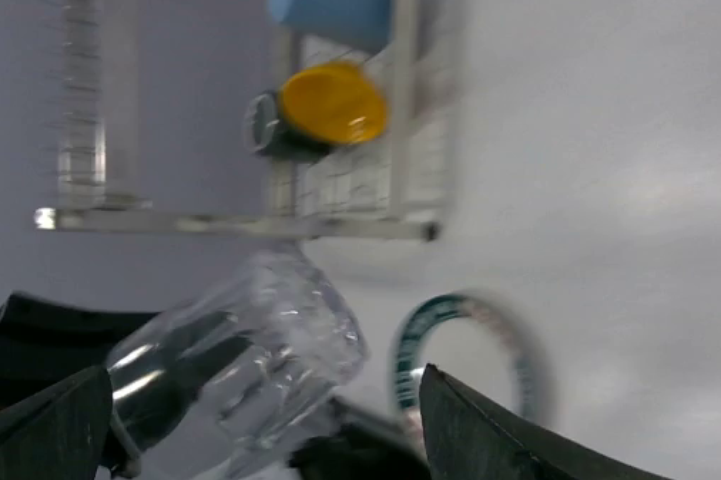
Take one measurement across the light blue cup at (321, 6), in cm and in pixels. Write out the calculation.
Actual size ≈ 13.5 cm
Edge pixels: (267, 0), (390, 15)
Apparent size = √((390 - 267)² + (15 - 0)²) = 124 px
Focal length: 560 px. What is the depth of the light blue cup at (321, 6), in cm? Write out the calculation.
Distance from the camera = focal length · actual size / apparent size = 560 · 13.5 / 124 = 61.0 cm
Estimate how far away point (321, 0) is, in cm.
58.1
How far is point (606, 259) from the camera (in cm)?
47.2
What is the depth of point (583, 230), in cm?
48.8
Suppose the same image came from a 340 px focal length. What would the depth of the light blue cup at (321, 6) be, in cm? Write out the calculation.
Distance from the camera = focal length · actual size / apparent size = 340 · 13.5 / 124 = 37.0 cm
